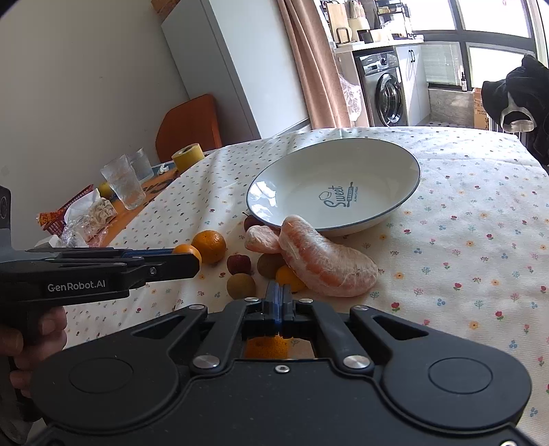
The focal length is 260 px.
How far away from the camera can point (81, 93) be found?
876 millimetres

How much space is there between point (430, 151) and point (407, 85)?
6.445ft

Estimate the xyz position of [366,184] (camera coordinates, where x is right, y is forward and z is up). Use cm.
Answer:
(10.7, 30.9, 5.4)

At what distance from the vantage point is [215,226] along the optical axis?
0.340m

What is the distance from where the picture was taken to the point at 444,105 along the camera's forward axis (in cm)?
206.3

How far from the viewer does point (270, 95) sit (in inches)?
41.44

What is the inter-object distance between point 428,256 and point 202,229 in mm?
272

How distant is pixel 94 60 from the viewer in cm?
85.3

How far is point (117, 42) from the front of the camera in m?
0.898

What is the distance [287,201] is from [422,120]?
2.469m

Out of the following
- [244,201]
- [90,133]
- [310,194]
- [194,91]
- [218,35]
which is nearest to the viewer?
[310,194]

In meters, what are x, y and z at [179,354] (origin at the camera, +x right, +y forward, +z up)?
(-0.030, 0.064, -0.037)

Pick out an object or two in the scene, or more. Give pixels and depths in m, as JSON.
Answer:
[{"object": "washing machine", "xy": [386, 93], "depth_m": 1.575}]

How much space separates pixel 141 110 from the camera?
45.17 inches

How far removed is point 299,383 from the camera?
0.050 m

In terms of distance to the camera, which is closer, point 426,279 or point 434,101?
point 426,279

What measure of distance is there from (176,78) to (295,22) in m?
0.732

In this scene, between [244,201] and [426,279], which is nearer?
[426,279]
